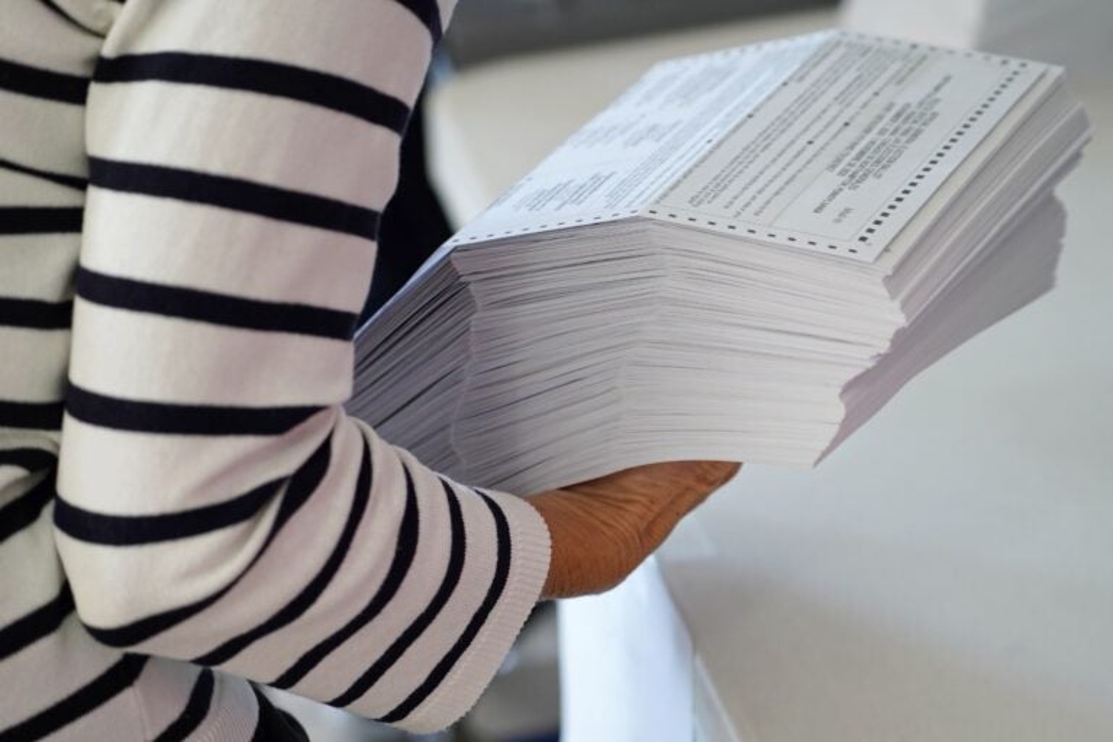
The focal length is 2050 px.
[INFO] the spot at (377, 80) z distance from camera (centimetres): 84.2
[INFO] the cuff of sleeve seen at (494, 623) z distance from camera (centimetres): 95.7
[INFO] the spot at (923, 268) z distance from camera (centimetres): 98.3
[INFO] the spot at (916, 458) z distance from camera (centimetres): 116.8
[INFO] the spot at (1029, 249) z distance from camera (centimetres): 112.9
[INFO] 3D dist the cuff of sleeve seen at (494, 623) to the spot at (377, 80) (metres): 0.267
